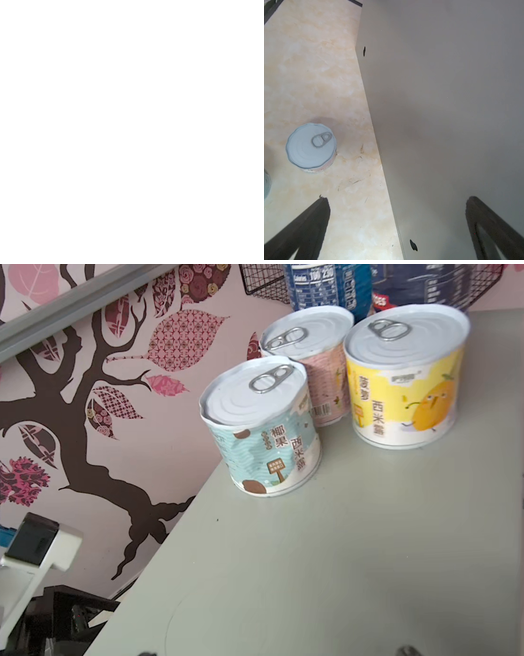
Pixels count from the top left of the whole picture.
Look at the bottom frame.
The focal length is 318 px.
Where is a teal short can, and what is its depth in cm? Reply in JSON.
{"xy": [263, 431], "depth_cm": 19.1}
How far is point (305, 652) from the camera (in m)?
0.156
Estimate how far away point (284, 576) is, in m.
0.186
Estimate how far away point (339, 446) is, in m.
0.244
